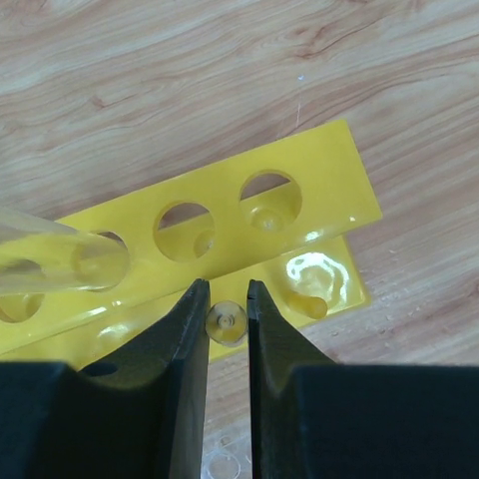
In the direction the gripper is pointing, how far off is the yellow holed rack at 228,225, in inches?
0.9
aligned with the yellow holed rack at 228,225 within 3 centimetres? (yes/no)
yes
